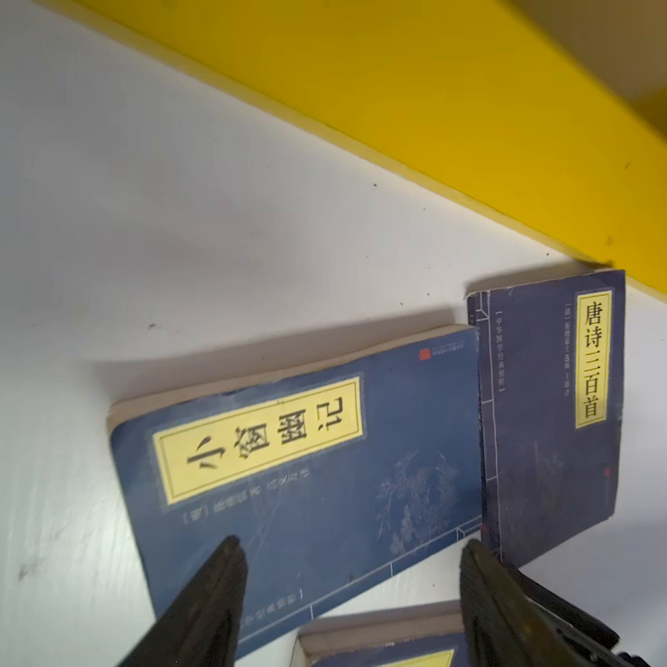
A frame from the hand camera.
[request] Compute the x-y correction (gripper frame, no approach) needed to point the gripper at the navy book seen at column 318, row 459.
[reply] left by 1.7 cm; down by 4.4 cm
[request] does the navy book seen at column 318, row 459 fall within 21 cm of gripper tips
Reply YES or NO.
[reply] YES
